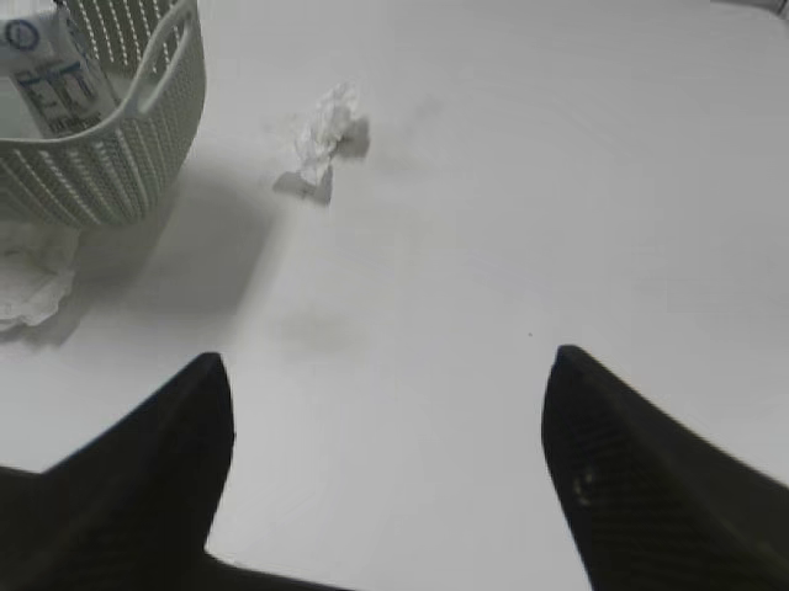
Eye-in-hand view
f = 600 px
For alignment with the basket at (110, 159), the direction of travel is left.
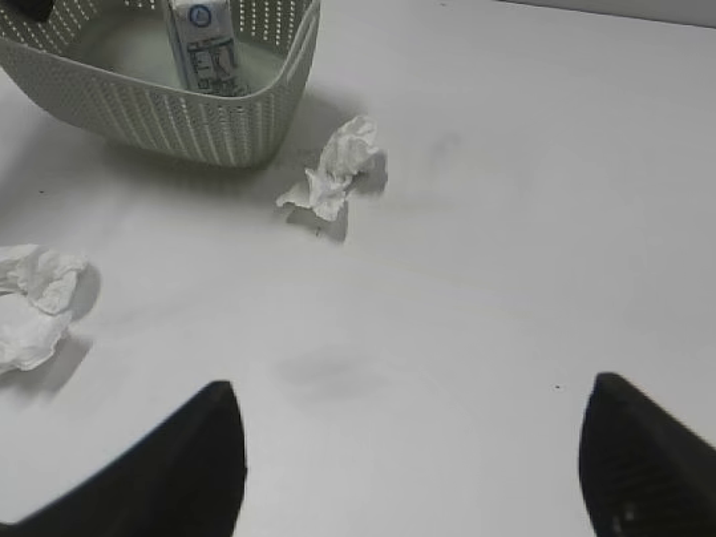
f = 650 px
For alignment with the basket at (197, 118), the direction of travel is left.
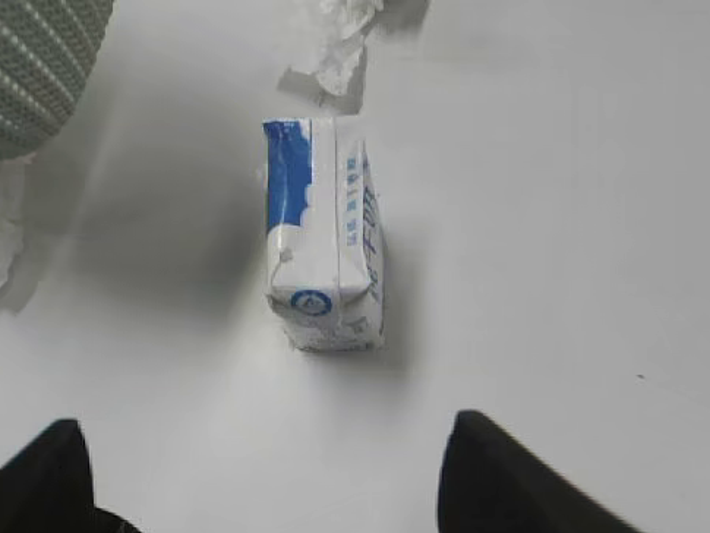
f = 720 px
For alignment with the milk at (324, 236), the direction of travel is right.
